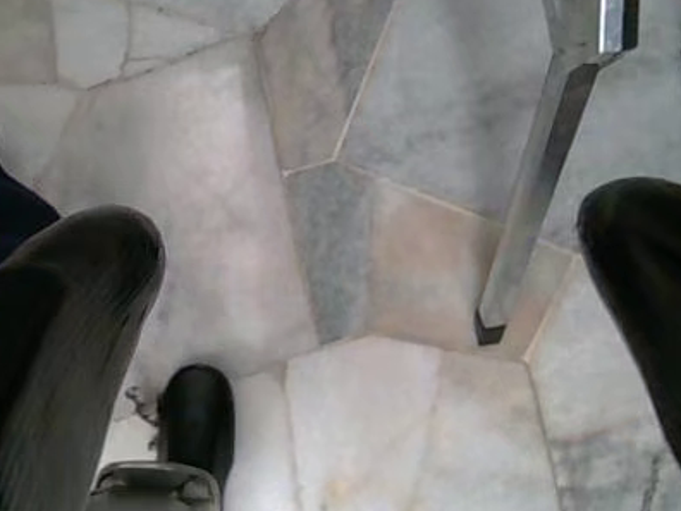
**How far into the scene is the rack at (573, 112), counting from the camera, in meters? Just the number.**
0.462

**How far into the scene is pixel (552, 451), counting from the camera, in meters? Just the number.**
0.695

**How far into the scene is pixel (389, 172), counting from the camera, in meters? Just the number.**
0.693

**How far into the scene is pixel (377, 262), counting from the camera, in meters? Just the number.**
0.690

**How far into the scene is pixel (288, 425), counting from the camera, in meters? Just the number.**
0.677

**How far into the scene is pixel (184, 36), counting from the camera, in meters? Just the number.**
0.675

